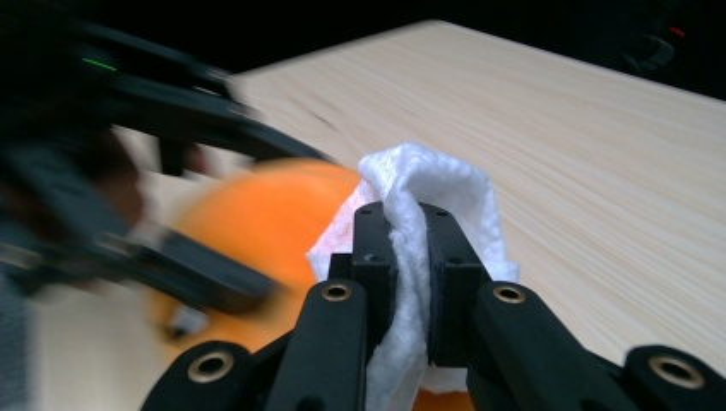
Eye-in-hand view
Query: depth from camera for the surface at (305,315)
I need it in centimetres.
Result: 6.1 centimetres
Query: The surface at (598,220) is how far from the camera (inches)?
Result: 10.3 inches
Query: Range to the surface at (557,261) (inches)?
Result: 9.3 inches
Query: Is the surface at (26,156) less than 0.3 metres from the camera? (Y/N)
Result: Y
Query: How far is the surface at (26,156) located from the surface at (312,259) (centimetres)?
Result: 9.5 centimetres
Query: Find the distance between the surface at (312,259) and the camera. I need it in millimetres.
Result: 100 millimetres
